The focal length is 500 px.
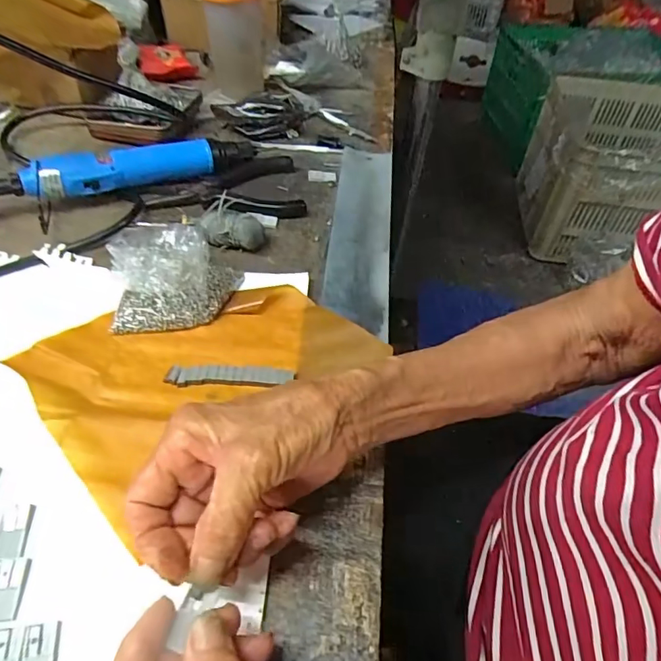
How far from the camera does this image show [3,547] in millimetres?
256

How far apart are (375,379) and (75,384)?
0.668 feet

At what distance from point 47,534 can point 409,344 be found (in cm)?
116.1

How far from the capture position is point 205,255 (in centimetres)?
36.5

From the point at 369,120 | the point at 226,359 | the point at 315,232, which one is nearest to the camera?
the point at 226,359

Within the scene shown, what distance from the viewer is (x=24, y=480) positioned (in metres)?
0.276

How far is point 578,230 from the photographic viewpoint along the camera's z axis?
1.468m

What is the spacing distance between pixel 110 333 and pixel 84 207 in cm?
17.4

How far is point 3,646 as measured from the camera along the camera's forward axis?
0.746ft

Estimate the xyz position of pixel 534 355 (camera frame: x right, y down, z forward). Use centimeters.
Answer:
(12.4, 1.5, 30.6)

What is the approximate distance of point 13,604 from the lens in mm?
240

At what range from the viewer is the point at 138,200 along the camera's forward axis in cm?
47.8

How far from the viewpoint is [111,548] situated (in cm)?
25.3

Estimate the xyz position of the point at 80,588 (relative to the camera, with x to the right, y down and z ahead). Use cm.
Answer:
(-12.1, 12.5, 24.4)

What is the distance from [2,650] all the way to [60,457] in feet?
0.296

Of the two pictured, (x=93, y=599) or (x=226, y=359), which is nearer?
(x=93, y=599)

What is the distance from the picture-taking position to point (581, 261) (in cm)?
147.2

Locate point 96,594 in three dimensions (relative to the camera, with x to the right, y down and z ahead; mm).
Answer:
(-113, 127, 242)

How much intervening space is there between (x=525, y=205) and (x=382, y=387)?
67.21 inches

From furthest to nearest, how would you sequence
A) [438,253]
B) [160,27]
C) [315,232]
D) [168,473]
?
1. [438,253]
2. [160,27]
3. [315,232]
4. [168,473]

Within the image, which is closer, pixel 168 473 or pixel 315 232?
pixel 168 473

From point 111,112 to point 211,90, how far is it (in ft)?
0.564

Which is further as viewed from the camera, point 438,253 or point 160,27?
point 438,253
